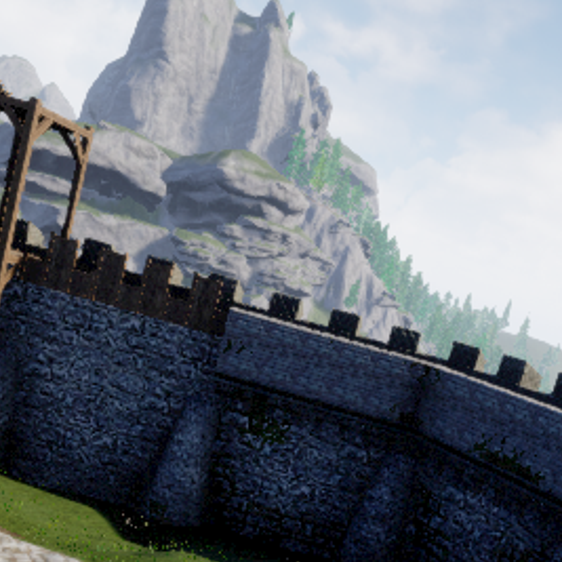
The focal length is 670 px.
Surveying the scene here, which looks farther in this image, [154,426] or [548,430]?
[154,426]

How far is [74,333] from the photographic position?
29.4 m

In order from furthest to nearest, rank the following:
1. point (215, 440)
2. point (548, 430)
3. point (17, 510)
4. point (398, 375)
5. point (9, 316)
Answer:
point (9, 316)
point (215, 440)
point (398, 375)
point (17, 510)
point (548, 430)

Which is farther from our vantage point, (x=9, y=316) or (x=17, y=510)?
(x=9, y=316)

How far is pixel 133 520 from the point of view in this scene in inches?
1033

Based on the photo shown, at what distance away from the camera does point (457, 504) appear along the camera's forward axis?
23141 millimetres

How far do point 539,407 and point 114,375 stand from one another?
17.2 meters

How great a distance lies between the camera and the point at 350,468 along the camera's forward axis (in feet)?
86.7

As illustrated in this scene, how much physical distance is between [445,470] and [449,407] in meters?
2.45

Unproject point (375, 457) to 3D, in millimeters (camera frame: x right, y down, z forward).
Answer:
(3855, 7168, 26173)

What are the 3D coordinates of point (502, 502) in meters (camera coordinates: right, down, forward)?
(7.62, 7.65, 21.53)

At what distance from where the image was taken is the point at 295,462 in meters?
27.0

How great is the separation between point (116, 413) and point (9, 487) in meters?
4.67

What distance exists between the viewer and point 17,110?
30071mm

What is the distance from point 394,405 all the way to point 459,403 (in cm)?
295

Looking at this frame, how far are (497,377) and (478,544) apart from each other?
25.6 feet

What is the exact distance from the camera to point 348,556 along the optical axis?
24.6 m

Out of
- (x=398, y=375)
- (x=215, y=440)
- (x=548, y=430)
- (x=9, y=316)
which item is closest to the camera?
(x=548, y=430)

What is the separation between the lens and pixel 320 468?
26.7m

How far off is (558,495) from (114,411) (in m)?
18.1

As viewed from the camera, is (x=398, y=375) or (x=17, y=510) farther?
(x=398, y=375)

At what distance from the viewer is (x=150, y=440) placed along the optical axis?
28472 mm

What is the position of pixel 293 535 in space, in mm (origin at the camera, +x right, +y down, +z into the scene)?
(572, 10513, 26849)
